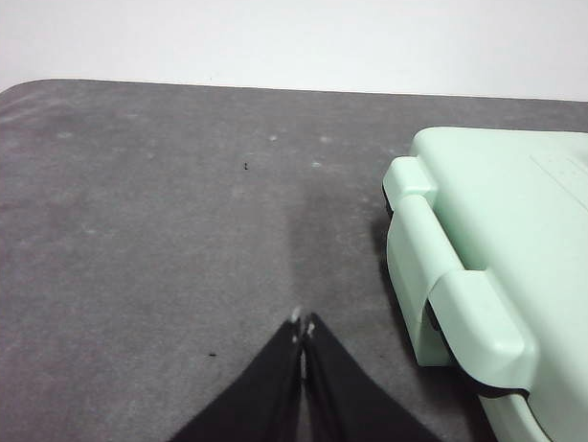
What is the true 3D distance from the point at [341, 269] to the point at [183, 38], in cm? About 48.5 cm, straight-line.
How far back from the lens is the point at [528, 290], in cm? Estimated at 18.5 cm.
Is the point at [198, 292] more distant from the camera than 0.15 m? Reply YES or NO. YES
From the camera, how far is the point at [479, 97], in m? I'd estimate 0.693 m.
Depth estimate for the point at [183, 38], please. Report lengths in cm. Around 64.7 cm.
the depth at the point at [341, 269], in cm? Estimated at 32.4 cm.
